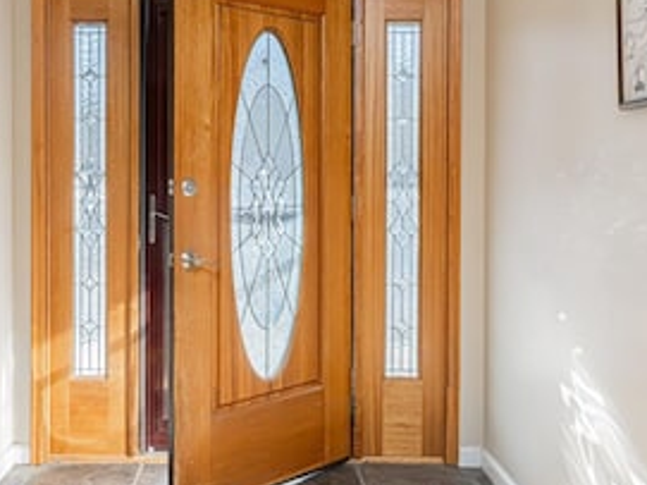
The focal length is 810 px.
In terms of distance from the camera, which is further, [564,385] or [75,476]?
[75,476]

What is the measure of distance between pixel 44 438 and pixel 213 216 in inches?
49.7

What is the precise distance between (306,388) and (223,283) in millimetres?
613

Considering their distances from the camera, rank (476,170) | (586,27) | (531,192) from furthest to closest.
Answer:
(476,170)
(531,192)
(586,27)

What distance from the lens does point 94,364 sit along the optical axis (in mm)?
3328

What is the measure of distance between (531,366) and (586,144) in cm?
86

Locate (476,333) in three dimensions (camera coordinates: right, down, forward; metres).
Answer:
(0.61, 0.36, 3.43)

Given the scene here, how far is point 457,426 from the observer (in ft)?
11.3

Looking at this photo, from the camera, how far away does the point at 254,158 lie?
3016 millimetres

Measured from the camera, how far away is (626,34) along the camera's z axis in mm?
2010

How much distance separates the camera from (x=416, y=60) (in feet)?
11.0

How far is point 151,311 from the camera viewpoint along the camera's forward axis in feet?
11.1

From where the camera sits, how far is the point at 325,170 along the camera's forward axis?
3.23 m

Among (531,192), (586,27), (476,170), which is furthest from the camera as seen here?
(476,170)

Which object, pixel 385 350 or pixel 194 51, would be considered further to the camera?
pixel 385 350

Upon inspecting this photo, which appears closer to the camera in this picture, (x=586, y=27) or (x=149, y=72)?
(x=586, y=27)

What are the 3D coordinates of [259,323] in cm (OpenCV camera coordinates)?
(-25, 30, 310)

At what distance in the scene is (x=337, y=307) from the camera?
131 inches

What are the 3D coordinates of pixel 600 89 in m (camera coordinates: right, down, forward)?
(0.73, -0.41, 2.22)

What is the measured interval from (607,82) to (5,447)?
8.36 feet

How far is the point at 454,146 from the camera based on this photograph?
132 inches

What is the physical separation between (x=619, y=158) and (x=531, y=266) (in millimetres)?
774

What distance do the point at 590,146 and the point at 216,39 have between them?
4.23 feet
